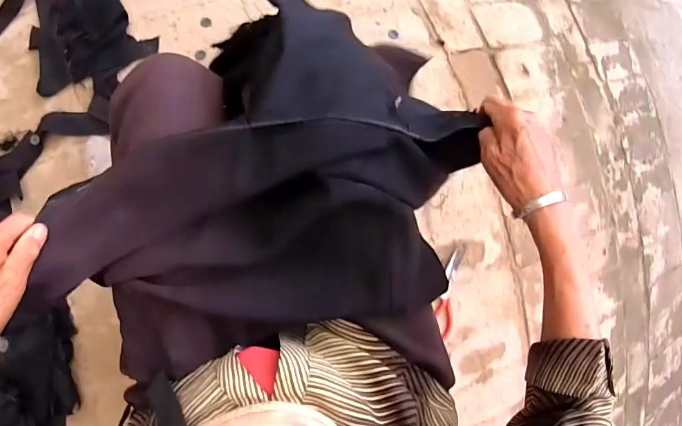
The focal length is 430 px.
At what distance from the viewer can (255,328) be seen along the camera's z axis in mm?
380

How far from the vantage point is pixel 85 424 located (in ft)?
2.33

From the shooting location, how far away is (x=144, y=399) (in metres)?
0.34

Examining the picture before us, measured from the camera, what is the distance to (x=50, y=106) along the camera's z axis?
705 mm

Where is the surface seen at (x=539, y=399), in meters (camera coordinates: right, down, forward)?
(0.184, 0.151, 0.321)

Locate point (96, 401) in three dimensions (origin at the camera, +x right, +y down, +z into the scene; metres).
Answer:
(-0.507, 0.387, 0.719)

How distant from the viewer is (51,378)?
2.137ft

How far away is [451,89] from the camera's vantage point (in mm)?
865

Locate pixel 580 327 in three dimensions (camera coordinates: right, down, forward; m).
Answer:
(0.208, 0.084, 0.311)

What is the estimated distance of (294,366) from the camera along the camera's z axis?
0.32m

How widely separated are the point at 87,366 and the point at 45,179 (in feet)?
1.31

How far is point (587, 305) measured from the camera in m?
0.32

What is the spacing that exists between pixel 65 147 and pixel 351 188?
0.66 m

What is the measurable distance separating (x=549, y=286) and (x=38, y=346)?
85.4cm

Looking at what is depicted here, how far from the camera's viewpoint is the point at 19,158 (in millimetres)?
678

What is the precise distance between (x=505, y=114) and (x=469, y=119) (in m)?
0.05

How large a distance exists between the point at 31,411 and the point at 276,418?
724mm
